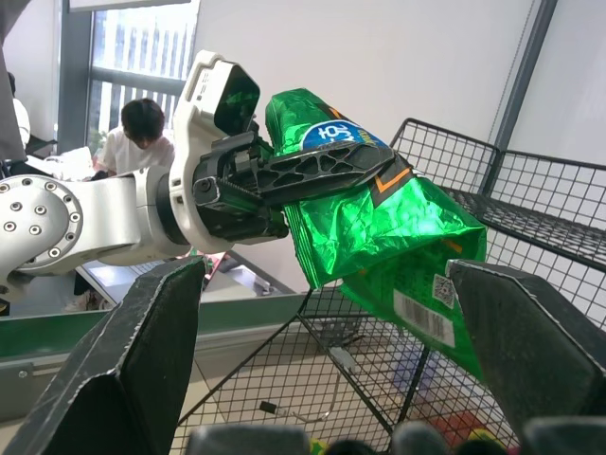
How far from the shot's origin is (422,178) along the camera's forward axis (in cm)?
16.7

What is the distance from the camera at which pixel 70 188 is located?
21.0 centimetres

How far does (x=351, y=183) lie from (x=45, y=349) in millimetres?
446

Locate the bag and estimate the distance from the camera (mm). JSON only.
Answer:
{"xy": [388, 237], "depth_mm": 159}

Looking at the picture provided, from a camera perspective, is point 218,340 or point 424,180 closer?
point 424,180

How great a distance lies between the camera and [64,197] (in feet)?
0.67

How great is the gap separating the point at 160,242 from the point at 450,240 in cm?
15.5

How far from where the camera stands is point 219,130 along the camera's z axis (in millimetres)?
211

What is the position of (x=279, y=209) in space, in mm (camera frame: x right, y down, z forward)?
(-10, -10, 203)

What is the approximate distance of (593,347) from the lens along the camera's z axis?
0.202 ft

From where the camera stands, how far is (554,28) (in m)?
0.73

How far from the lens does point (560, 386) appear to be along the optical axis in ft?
0.21

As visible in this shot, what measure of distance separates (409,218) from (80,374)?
0.13 meters

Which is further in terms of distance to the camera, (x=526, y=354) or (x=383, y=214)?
(x=383, y=214)

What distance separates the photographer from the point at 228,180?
0.20m

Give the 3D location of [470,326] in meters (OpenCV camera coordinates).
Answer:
(0.043, 0.025, 0.094)

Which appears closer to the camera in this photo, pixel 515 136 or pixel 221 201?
pixel 221 201

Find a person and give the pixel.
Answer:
(142, 134)
